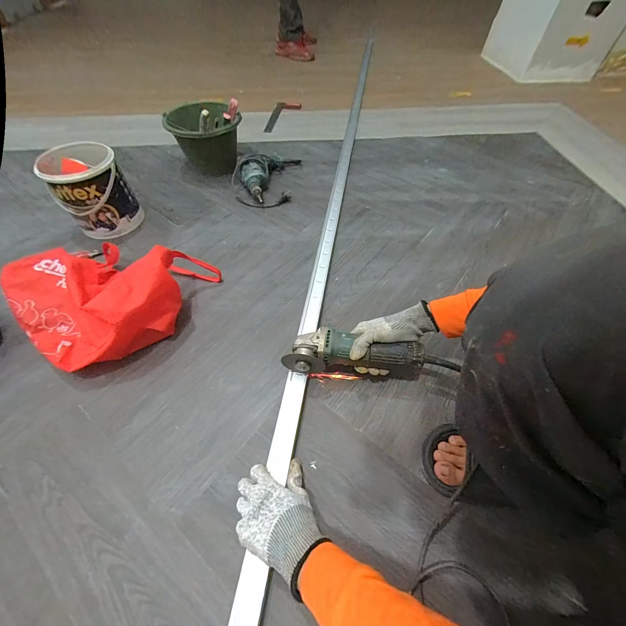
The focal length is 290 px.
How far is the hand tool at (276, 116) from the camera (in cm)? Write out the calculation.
Edge pixels: (264, 132), (300, 103)
True span across the line of sight ≈ 21.1 cm
Span in the image = √((300 - 264)² + (132 - 103)²) = 46 px
Depth = focal length × true span / span in the image = 290 × 21.1 / 46 = 133.0 cm
